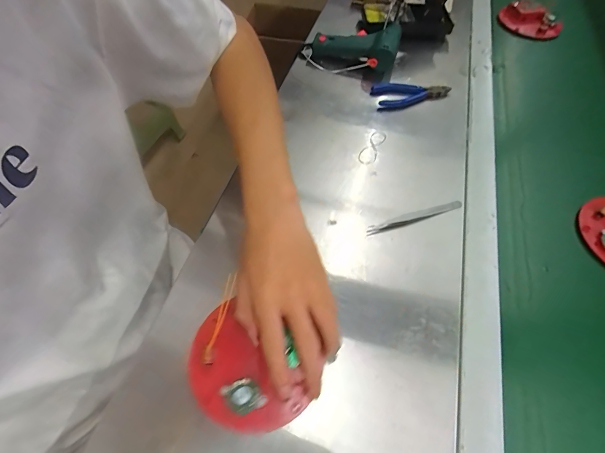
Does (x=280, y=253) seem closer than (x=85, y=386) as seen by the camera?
Yes

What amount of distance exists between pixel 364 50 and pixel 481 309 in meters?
0.450

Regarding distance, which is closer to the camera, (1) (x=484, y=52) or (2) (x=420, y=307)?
(2) (x=420, y=307)

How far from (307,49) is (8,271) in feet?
1.669

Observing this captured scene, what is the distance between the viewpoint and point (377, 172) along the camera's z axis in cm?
45.6

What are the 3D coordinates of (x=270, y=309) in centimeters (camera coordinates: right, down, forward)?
(-2.8, 7.3, 29.4)

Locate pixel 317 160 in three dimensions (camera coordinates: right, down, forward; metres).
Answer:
(0.021, -0.094, 0.478)

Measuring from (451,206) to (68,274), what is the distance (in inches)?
17.02

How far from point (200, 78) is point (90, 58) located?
3.80 inches

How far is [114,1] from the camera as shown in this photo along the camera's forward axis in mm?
249

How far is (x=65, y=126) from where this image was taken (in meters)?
0.274

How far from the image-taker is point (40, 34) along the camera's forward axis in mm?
221

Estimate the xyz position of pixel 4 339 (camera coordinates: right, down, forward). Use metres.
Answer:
(-0.242, 0.092, 0.275)

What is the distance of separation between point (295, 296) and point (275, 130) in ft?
0.558

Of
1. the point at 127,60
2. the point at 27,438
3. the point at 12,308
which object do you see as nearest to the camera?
the point at 12,308

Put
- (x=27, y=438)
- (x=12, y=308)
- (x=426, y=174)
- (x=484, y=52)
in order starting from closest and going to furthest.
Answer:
(x=12, y=308) → (x=27, y=438) → (x=426, y=174) → (x=484, y=52)

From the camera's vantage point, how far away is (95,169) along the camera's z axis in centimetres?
32.2

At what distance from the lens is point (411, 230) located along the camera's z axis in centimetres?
40.6

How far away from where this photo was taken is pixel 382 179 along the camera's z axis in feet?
1.463

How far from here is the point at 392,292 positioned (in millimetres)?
413

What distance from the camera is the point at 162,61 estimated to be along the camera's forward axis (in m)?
0.307

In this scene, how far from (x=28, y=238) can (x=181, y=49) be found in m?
0.206

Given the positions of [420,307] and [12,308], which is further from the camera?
[420,307]
